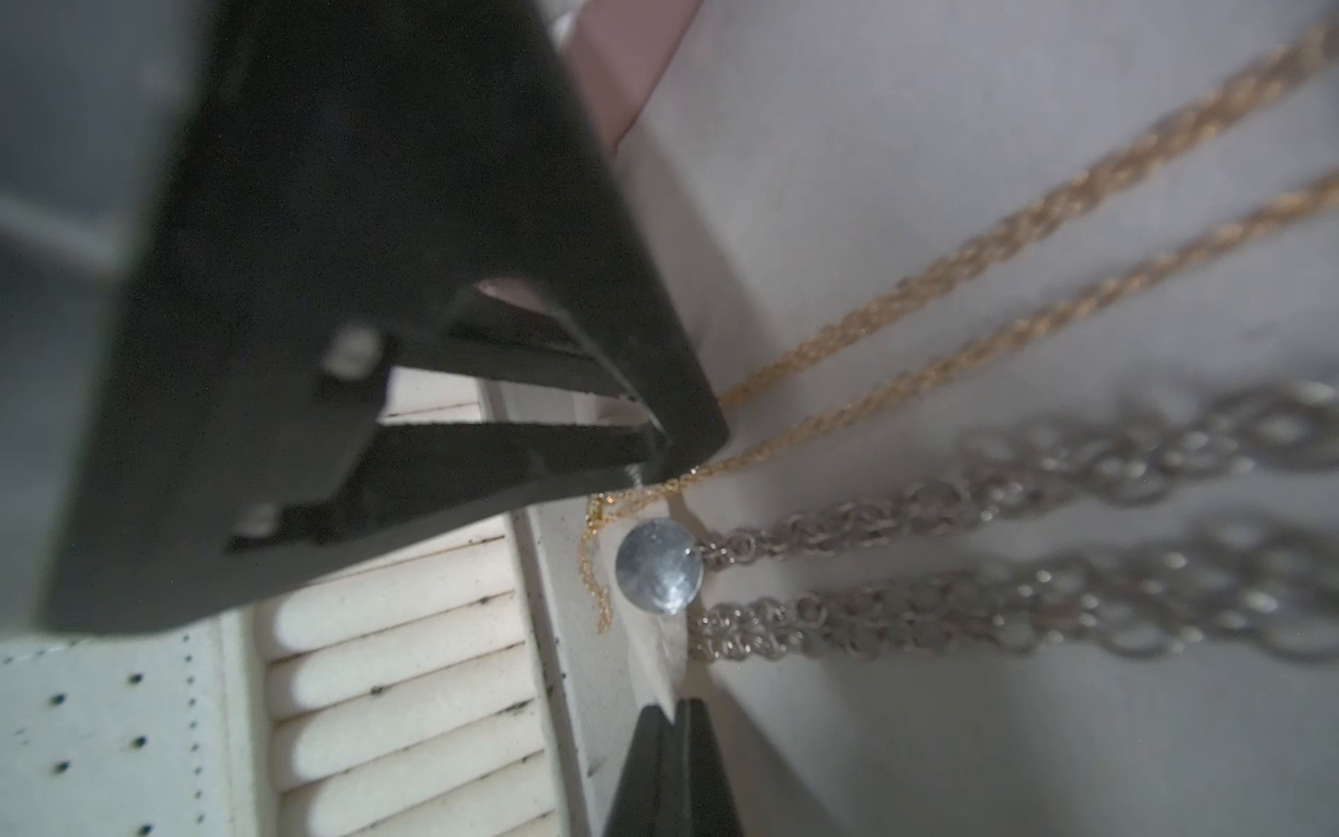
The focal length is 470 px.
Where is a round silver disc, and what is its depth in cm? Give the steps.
Position in the image: (659, 568)
Opposite edges: (622, 540), (698, 591)
Apparent size = sqrt((698 - 622)^2 + (591 - 540)^2) = 92 px
Physical size: about 1.8 cm
Distance = focal length * physical size / apparent size = 470 * 1.8 / 92 = 9.2 cm
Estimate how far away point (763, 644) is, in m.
0.091
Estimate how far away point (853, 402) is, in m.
0.075
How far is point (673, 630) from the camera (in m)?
0.100
